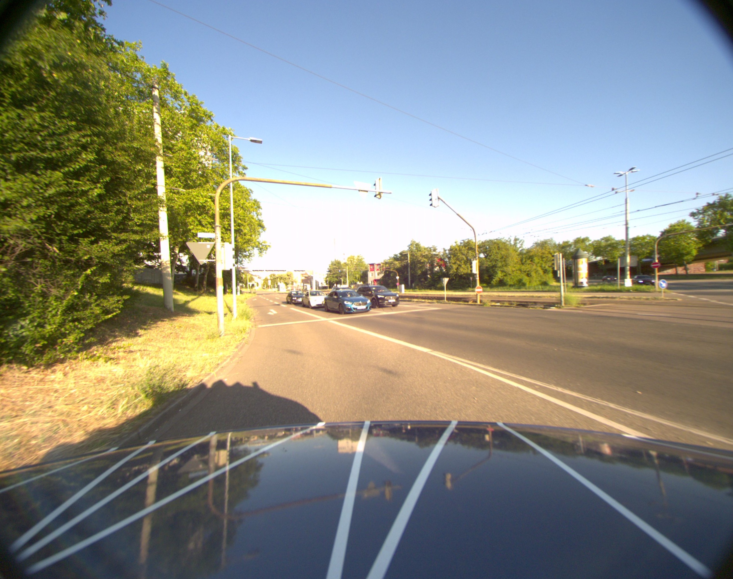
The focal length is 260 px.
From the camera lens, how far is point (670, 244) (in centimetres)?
6134

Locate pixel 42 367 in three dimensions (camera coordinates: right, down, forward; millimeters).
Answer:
(-4950, 1147, 3918)

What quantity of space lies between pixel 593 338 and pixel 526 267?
57925 mm

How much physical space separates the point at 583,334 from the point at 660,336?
1793 millimetres

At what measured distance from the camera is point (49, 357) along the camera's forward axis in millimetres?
4064

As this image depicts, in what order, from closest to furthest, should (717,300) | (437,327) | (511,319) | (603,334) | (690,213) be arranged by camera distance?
(603,334) < (437,327) < (511,319) < (717,300) < (690,213)

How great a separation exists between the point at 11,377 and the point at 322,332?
708 cm

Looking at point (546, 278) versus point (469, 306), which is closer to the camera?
point (469, 306)

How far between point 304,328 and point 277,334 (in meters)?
1.37

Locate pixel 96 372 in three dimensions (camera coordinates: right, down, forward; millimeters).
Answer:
(-4745, 1395, 4502)

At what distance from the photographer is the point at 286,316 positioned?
1643cm

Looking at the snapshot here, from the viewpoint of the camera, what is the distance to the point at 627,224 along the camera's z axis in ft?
102

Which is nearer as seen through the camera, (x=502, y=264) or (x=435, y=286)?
(x=502, y=264)

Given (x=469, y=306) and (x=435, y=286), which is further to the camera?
(x=435, y=286)

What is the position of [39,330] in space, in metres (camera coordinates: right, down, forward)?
(-5.08, 0.58, 3.98)

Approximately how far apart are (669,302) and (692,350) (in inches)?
649

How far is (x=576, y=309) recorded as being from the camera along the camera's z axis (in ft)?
46.9

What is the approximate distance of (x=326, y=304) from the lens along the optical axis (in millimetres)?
17429

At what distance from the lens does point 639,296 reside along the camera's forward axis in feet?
69.3

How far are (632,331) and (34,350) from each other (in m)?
13.5

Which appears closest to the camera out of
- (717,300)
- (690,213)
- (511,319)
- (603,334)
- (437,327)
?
(603,334)

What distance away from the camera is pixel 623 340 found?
22.0 ft

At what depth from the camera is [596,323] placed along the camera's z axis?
9.57 m
